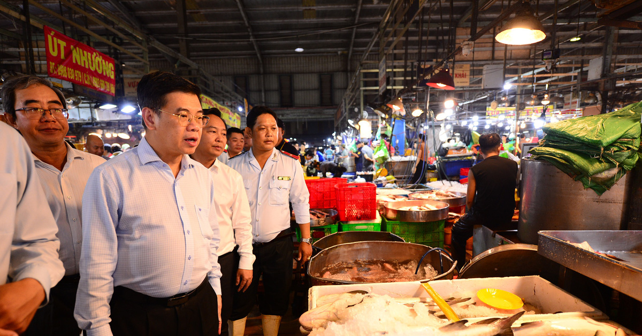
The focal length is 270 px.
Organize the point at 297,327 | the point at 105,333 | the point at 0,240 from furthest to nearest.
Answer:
1. the point at 297,327
2. the point at 105,333
3. the point at 0,240

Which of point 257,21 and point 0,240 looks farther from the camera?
point 257,21

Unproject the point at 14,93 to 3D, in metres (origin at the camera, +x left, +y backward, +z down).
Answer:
(2.11, -1.83, -0.51)

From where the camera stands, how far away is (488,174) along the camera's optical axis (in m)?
3.72

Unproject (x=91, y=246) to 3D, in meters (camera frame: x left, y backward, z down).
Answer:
(1.09, -1.27, 0.37)

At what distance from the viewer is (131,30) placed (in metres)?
6.45

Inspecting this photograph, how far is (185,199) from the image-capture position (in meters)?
1.56

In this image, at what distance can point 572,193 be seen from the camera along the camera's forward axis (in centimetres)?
212

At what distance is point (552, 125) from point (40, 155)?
13.4ft

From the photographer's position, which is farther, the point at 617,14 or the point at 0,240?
the point at 617,14

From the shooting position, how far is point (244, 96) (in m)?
19.5

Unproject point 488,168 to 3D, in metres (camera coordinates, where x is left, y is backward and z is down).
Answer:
(-2.36, -3.74, 0.01)

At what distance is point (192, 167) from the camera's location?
5.59 feet

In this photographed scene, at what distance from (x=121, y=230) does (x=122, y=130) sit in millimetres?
23069

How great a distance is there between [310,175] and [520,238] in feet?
24.0

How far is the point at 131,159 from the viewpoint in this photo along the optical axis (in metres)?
1.46

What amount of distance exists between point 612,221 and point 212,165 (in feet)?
10.8

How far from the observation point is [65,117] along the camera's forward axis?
6.68 feet

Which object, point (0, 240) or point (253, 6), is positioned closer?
point (0, 240)

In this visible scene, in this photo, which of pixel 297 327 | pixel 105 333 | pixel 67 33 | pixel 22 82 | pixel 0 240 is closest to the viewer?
pixel 0 240

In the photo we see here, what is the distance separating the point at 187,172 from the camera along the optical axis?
64.5 inches

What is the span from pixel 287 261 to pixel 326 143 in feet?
85.2

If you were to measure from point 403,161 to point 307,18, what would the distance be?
796cm
